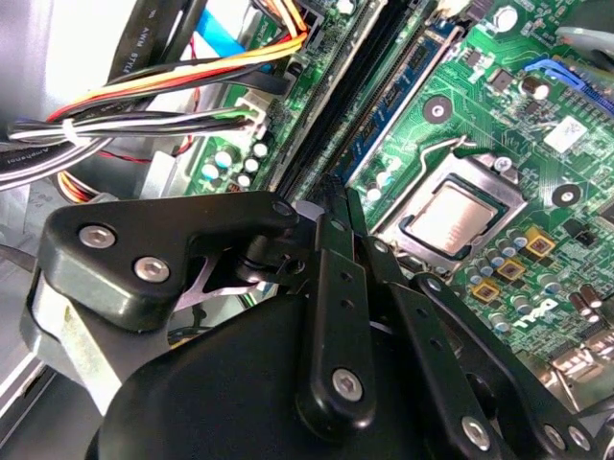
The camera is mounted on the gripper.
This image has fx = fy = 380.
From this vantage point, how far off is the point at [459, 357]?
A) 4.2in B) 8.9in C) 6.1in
A)

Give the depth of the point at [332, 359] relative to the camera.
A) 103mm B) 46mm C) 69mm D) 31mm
C)

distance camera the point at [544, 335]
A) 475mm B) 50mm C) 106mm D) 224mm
D)

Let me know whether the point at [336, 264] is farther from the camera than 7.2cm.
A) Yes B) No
A)

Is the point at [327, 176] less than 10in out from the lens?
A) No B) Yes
B)

